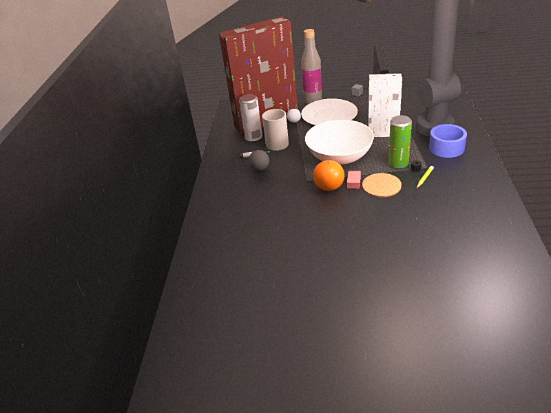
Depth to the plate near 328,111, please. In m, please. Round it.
1.6 meters from the camera.

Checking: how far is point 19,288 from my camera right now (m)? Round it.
Estimated at 0.8 meters.

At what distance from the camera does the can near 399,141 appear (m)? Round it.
Roughly 1.3 meters.

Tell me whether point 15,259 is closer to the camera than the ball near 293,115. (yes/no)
Yes.

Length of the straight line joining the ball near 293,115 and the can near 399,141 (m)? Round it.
Straight line: 0.4 meters.

